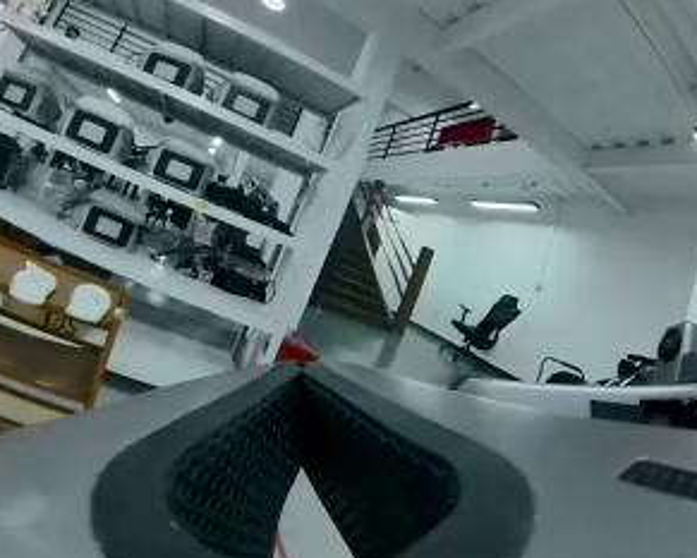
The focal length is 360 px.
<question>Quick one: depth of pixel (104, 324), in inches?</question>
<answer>29.9 inches</answer>
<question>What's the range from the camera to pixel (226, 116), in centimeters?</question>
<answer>141.9 centimeters</answer>
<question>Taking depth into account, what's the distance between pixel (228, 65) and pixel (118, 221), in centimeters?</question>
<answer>116.6 centimeters</answer>
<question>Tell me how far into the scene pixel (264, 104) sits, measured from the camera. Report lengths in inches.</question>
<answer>62.0 inches</answer>
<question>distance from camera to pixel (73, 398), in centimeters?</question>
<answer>77.3 centimeters</answer>
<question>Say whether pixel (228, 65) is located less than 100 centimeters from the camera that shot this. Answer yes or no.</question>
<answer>no</answer>
